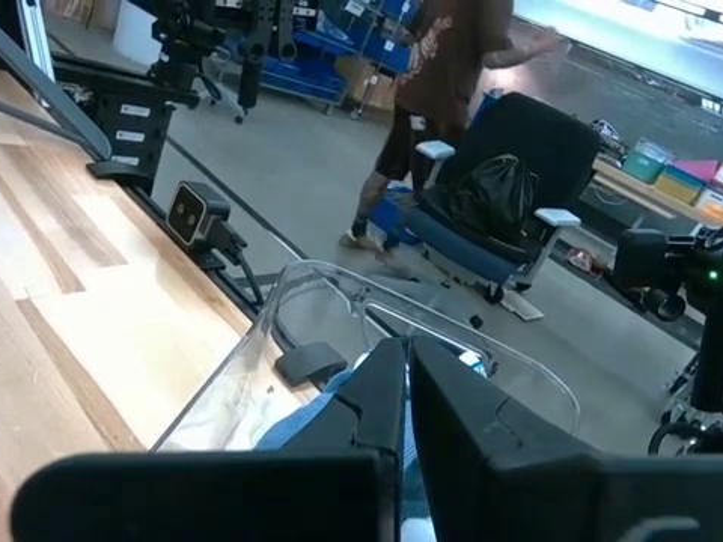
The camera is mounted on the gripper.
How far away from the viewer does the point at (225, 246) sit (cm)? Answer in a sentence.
From the lens, the point at (225, 246) is about 42.6cm away.
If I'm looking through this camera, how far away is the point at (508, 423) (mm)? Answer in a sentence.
In camera coordinates, the point at (508, 423) has a depth of 66mm.
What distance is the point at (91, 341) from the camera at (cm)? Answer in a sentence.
The range from the camera to the point at (91, 341) is 30.5cm.
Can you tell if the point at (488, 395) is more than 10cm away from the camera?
No
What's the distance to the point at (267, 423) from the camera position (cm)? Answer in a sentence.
Relative to the camera, the point at (267, 423) sits at a depth of 30.3cm.
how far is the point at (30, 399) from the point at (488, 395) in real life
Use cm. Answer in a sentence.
As the crow flies, the point at (488, 395) to the point at (30, 399) is 26.7cm.
